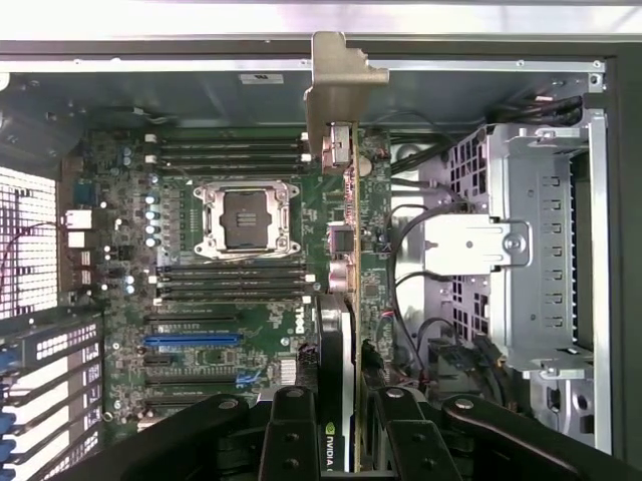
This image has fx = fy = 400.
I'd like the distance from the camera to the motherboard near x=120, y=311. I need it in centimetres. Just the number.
38.5
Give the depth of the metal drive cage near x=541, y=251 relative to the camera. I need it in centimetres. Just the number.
31.7
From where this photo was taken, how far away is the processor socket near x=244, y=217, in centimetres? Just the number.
38.6
